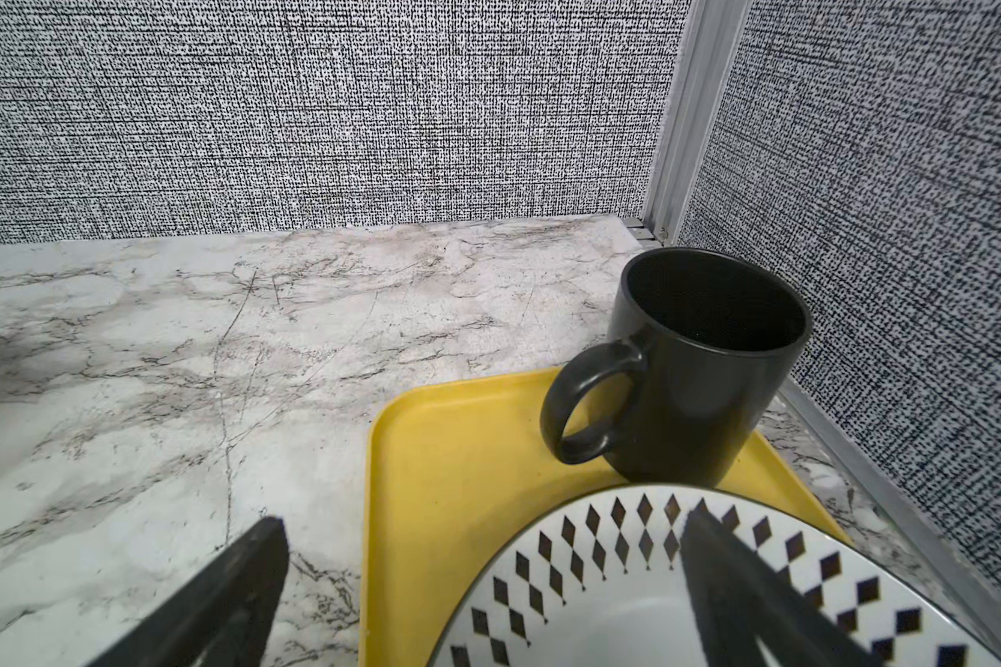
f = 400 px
Identify the black mug and give its position relative to the camera as x, y, z in centimeters, using the axes x right, y up, z backward.
(9.1, -2.1, -16.8)
